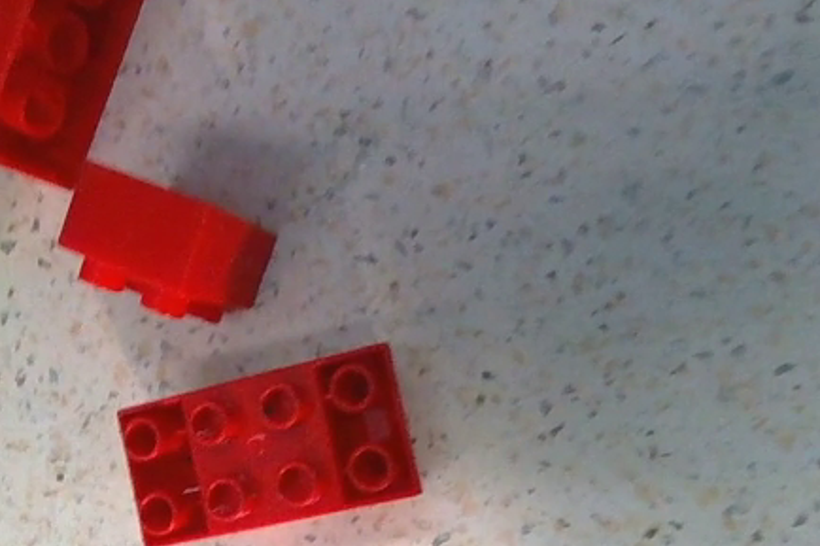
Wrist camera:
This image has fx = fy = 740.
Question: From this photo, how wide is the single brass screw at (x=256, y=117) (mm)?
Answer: No single brass screw in this image.

